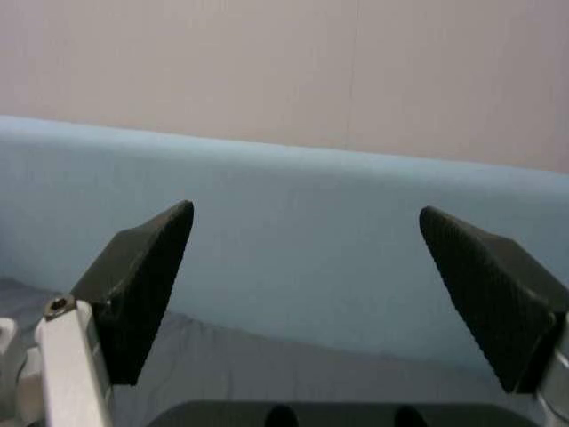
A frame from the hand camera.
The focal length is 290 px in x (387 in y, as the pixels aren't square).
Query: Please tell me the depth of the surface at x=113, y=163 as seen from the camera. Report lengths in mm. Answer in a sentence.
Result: Relative to the camera, the surface at x=113, y=163 sits at a depth of 449 millimetres.
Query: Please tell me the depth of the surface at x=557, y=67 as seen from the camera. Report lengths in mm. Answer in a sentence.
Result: Relative to the camera, the surface at x=557, y=67 sits at a depth of 427 millimetres.
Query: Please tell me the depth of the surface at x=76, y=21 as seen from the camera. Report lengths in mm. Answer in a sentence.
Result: Relative to the camera, the surface at x=76, y=21 sits at a depth of 525 millimetres.
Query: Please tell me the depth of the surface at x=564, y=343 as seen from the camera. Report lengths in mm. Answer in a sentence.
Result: Relative to the camera, the surface at x=564, y=343 sits at a depth of 68 millimetres.
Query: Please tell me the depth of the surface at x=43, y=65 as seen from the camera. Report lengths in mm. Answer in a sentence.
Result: Relative to the camera, the surface at x=43, y=65 sits at a depth of 547 millimetres.
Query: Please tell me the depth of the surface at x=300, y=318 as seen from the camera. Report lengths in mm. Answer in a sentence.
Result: Relative to the camera, the surface at x=300, y=318 sits at a depth of 441 millimetres.
